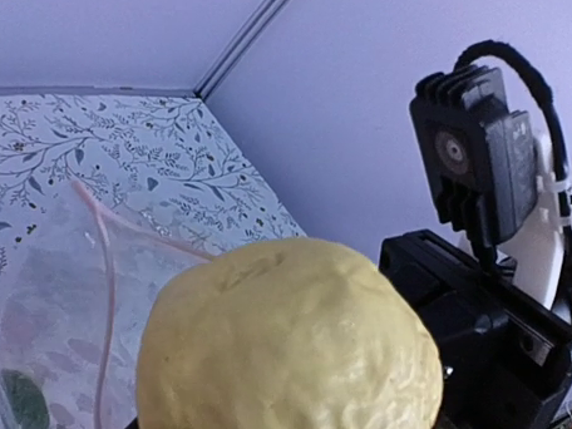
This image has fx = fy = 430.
What distance is point <74, 43> from the camera at? -> 56.9cm
Guess how far point <335, 202> is from the lens. -> 83.8cm
Would you say point <290, 105> or point <252, 282> is farther from the camera? -> point <290, 105>
How far into the scene is point <185, 317>, counting from the camera? -> 7.7cm
Please tell me the depth of point <132, 74> as seen from the camera. -> 73.8cm
For this image, determine the depth of point <162, 34>. -> 70.2cm
